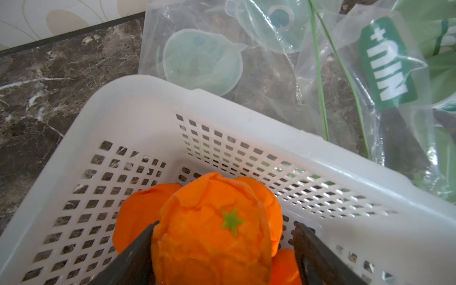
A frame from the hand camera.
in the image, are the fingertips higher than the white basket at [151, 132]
No.

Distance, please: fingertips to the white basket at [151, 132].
Around 90 mm, I'd say.

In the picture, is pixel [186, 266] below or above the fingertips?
In the picture, pixel [186, 266] is below the fingertips.

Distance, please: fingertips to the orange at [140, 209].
Around 75 mm, I'd say.

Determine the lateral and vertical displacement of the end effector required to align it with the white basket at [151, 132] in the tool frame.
It's 61 mm to the left and 36 mm up.

